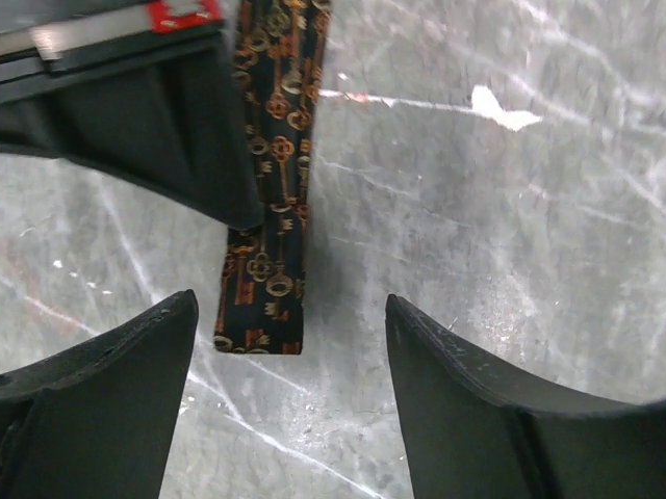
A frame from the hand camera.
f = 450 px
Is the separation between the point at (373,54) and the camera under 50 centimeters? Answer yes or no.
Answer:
Yes.
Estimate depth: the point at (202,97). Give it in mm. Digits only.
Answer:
151
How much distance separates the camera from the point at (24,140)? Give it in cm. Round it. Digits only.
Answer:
13
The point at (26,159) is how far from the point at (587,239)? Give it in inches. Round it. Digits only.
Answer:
11
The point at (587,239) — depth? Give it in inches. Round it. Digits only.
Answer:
8
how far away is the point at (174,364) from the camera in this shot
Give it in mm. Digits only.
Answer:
123
